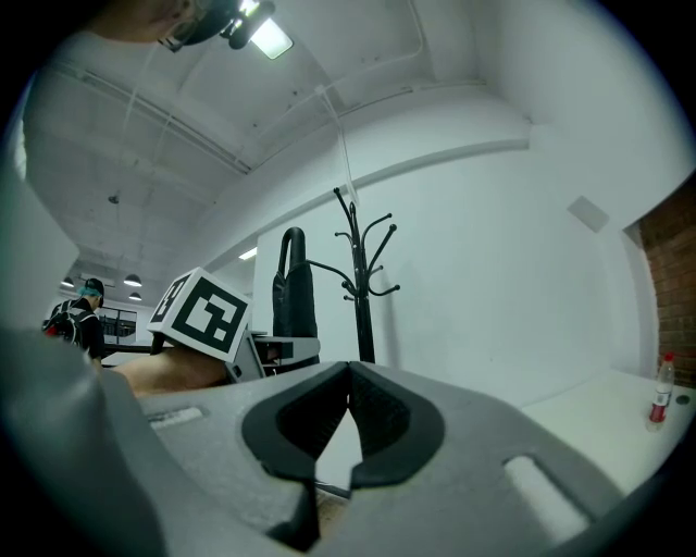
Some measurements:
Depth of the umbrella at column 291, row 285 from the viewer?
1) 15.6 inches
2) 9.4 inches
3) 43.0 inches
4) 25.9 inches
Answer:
2) 9.4 inches
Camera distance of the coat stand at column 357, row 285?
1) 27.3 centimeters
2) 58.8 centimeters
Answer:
2) 58.8 centimeters
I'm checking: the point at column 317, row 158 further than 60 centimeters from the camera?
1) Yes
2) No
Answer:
1) Yes
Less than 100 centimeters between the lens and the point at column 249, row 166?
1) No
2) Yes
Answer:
1) No
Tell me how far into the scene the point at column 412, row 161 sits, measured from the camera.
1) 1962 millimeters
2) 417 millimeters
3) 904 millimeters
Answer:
3) 904 millimeters
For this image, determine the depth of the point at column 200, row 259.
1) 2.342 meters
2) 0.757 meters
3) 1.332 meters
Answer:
1) 2.342 meters
